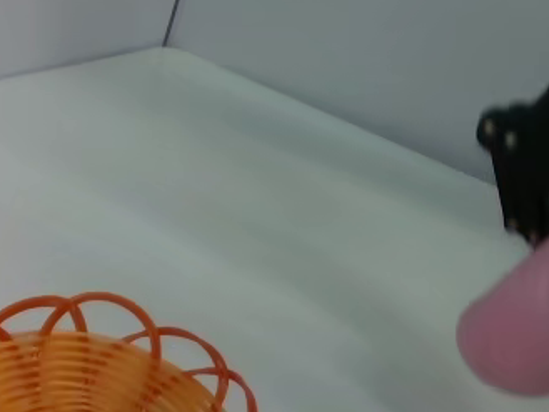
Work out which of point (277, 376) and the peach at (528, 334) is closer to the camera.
peach at (528, 334)

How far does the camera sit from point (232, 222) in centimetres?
60.7

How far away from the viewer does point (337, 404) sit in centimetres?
46.1

